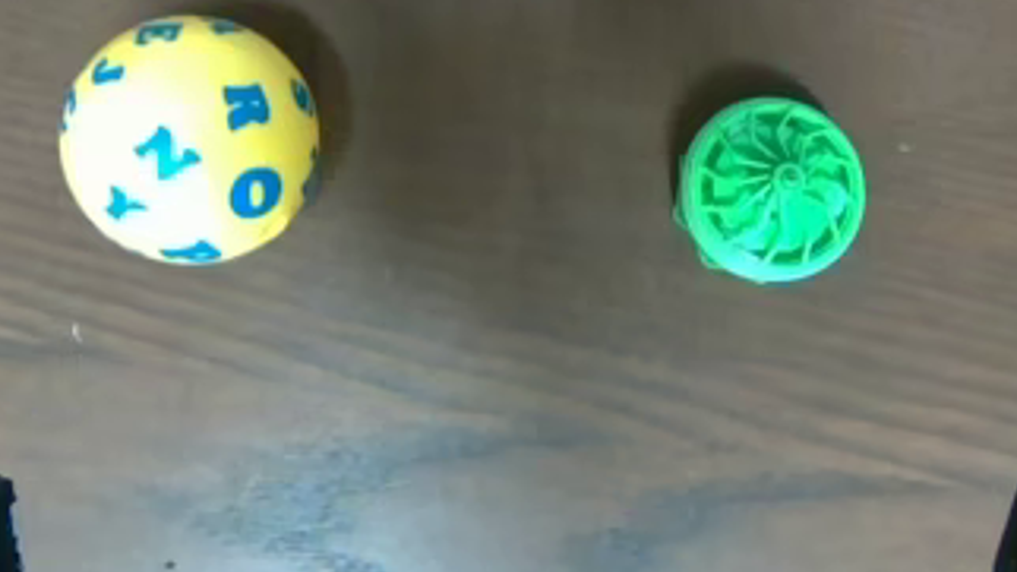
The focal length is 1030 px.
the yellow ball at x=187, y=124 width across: 6.2 cm
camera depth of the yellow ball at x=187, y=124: 24.4 cm
